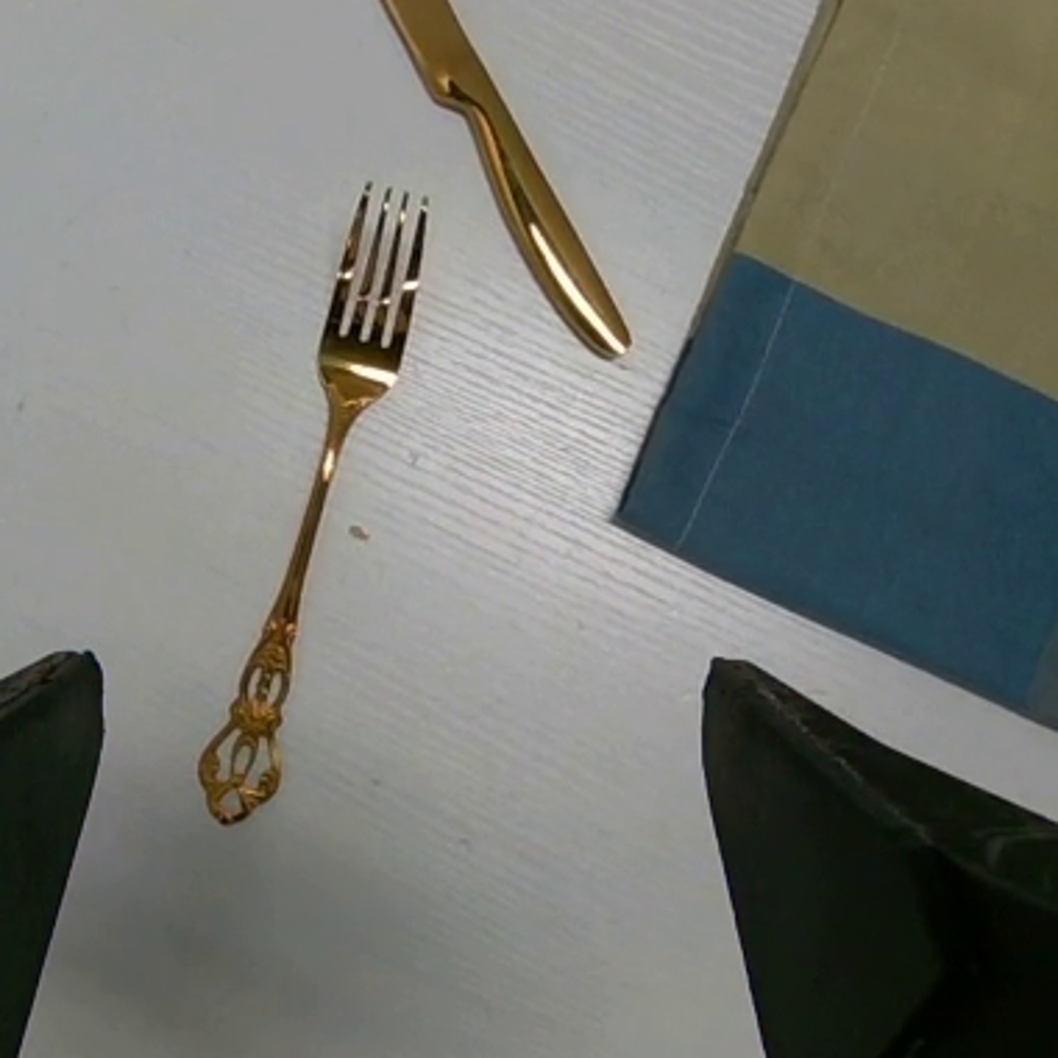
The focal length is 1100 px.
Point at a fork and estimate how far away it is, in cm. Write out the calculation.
Location: (366, 332)
Edge pixels: (227, 821), (404, 194)
Size in the image = √((404 − 227)² + (821 − 194)²) = 652 px
Actual size ≈ 21.0 cm
Distance = focal length × actual size ÷ size in the image = 1100 × 21.0 ÷ 652 = 35.4 cm
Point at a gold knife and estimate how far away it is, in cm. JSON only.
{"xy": [446, 59], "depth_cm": 35.6}
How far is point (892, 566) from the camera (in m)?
0.36
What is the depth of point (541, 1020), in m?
0.35
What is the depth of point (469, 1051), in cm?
34.7
